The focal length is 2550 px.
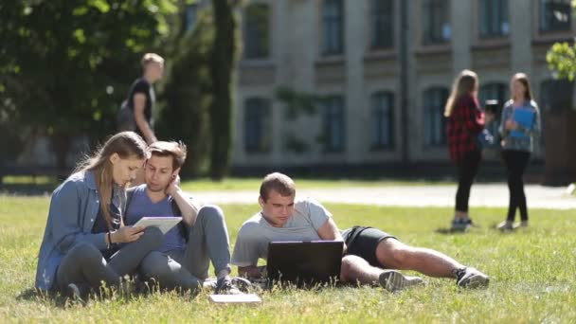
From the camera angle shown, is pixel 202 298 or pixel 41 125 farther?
pixel 41 125

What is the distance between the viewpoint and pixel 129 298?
55.0 feet

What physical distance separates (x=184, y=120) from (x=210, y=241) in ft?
186

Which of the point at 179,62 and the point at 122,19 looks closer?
the point at 122,19

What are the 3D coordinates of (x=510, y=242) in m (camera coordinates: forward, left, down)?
(26.85, -2.34, 0.84)

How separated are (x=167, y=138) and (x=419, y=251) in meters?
55.5

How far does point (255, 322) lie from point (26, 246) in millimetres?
9835

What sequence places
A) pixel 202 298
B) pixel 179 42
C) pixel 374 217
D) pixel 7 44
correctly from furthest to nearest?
pixel 179 42, pixel 7 44, pixel 374 217, pixel 202 298

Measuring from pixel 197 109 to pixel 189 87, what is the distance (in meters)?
0.83

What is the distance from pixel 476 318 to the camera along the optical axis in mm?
14867

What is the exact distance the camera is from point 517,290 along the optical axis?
17.9 m

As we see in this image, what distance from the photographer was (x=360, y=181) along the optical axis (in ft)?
251

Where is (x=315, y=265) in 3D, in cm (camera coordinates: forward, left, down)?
(1883, -21, 77)

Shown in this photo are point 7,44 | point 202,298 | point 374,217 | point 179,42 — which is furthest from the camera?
point 179,42

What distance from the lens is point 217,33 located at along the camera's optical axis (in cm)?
7408

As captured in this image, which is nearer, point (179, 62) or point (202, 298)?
point (202, 298)

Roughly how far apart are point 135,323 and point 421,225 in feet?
63.2

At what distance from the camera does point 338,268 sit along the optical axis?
18965 mm

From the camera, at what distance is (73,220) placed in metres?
17.5

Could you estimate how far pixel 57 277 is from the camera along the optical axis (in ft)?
57.1

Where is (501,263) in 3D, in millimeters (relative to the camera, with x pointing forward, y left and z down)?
(21937, -1841, 878)

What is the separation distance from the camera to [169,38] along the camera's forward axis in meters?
70.9

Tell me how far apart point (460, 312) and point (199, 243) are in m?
3.39
